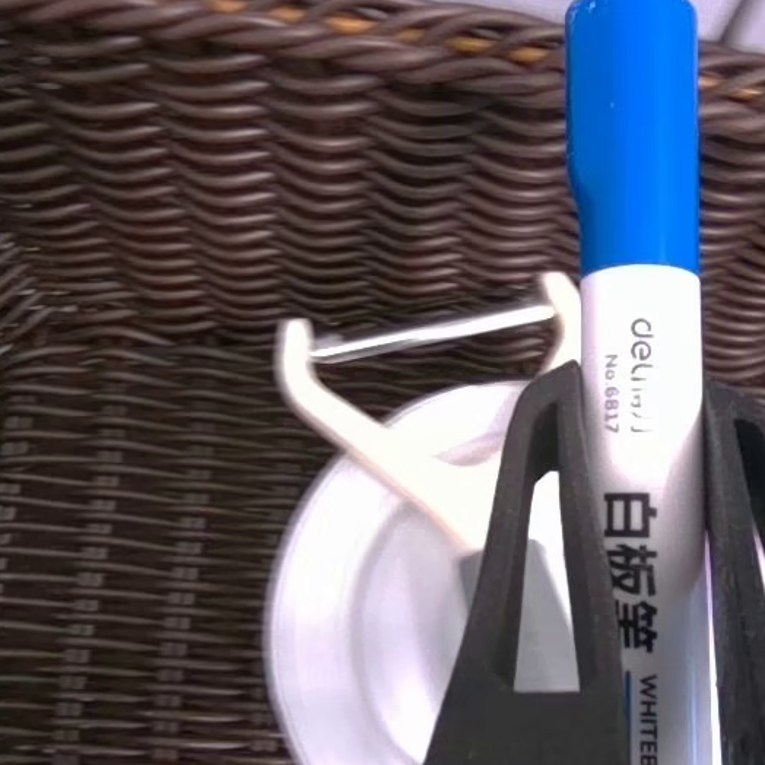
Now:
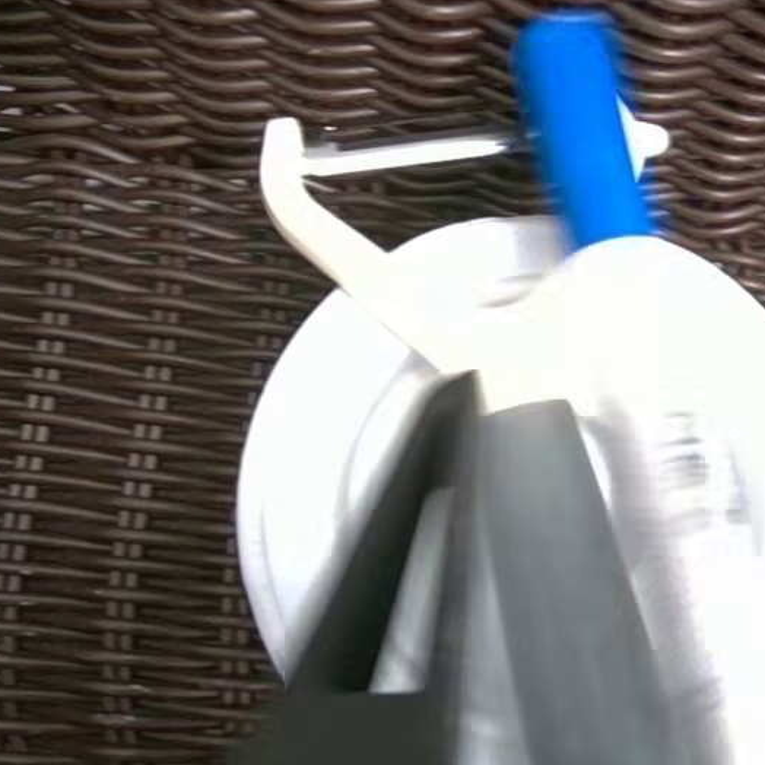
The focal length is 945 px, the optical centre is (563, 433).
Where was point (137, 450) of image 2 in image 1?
[178, 589]
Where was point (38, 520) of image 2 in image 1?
[95, 654]
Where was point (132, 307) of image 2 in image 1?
[170, 467]
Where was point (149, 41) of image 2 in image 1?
[185, 255]
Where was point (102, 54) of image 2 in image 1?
[146, 266]
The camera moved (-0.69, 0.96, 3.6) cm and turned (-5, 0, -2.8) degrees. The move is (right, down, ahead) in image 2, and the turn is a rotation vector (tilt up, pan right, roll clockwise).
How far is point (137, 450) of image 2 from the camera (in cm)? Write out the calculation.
In image 1: (178, 589)
Lens distortion: small
Corrected for the turn = (178, 589) rotated by (5, 0, 2.8) degrees = (177, 487)
Shift in x = 177 - 137 = 40 px
Pixels from centre = 177 - 563 = -386 px
Depth = (focal length · move right - pixels from centre · move ahead) / shift = (945 · (-0.69) - (-386) · 3.6) / 40 = (-652.05 - (-1389.6)) / 40 = 737.55 / 40 = 18.4 cm
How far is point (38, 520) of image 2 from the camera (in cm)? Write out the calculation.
In image 1: (95, 654)
Lens distortion: small
Corrected for the turn = (95, 654) rotated by (5, 0, 2.8) degrees = (94, 546)
Shift in x = 94 - 38 = 56 px
Pixels from centre = 94 - 563 = -469 px
Depth = (focal length · move right - pixels from centre · move ahead) / shift = (945 · (-0.69) - (-469) · 3.6) / 56 = (-652.05 - (-1688.4)) / 56 = 1036.35 / 56 = 18.5 cm
